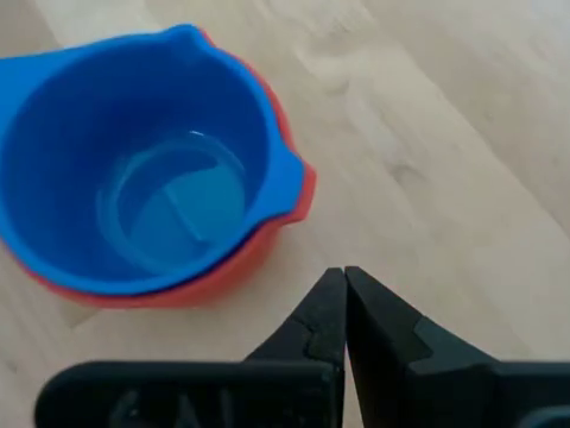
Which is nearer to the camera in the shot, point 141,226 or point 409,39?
point 141,226

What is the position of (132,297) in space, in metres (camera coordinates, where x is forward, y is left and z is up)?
(0.102, 0.040, -0.022)

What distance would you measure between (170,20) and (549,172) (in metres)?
0.19

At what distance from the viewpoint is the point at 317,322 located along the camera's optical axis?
0.07 meters

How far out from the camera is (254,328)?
145 mm

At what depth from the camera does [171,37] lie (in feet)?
0.38

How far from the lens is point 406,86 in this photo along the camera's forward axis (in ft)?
0.59

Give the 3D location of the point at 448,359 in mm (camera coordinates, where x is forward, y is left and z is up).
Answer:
(56, -25, -22)

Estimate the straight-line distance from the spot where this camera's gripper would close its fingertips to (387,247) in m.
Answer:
0.05

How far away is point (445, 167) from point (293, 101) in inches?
2.92

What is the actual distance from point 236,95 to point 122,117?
0.141 ft

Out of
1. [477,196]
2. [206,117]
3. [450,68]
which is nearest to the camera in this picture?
[206,117]

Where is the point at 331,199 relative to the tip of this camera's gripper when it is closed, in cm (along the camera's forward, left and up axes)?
(5.3, -0.4, 2.6)

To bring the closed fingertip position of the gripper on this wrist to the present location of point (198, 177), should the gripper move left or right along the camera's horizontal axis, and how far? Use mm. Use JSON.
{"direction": "left", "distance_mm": 49}

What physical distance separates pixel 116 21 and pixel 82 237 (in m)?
0.12

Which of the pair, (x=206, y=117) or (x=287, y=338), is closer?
(x=287, y=338)

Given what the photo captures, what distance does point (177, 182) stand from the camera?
0.492 feet

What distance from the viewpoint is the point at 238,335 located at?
5.67 inches

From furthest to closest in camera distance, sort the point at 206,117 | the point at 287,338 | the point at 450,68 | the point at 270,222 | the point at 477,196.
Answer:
1. the point at 450,68
2. the point at 477,196
3. the point at 206,117
4. the point at 270,222
5. the point at 287,338

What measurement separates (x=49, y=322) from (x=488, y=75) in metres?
0.22

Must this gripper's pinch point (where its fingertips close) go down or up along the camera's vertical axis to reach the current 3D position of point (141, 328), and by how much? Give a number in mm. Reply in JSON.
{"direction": "down", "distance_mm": 23}

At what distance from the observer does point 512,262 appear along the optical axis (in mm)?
150

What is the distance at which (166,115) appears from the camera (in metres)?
0.14

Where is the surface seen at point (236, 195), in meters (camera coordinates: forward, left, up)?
(0.148, 0.018, 0.007)

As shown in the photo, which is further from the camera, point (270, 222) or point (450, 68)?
point (450, 68)

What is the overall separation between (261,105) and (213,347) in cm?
8.9

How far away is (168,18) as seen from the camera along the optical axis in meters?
0.20
